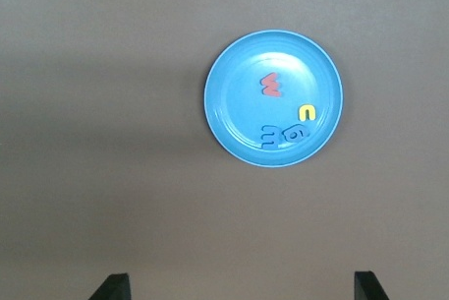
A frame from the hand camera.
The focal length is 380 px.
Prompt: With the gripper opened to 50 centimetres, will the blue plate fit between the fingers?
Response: yes

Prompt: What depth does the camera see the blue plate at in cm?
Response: 56.3

